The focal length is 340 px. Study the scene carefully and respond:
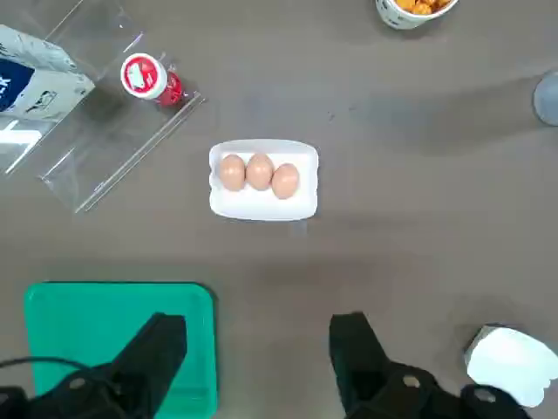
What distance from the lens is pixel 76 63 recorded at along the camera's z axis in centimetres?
53.5

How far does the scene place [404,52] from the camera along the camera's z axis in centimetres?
52.2

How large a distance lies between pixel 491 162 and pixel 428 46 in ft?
0.70

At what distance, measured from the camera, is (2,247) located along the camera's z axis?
23.33 inches

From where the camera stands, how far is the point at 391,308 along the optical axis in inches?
23.42

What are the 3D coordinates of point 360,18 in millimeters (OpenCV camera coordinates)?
(121, -299, 515)

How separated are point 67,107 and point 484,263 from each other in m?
0.69

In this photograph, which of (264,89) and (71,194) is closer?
(264,89)

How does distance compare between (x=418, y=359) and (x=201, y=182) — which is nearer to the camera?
(x=201, y=182)

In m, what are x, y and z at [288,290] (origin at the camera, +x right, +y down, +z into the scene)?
(0.011, 0.135, 0.593)

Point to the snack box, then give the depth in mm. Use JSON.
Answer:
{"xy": [514, 365], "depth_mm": 577}

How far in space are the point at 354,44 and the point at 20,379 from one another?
33.38 inches

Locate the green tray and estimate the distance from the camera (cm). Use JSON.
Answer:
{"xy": [118, 335], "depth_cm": 61.3}

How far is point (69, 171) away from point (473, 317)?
74.6 centimetres

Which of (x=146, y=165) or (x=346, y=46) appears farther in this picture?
(x=146, y=165)

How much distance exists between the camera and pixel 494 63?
1.711 ft

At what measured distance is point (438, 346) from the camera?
0.60m

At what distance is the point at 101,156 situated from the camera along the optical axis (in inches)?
22.06

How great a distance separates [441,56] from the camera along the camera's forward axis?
522mm
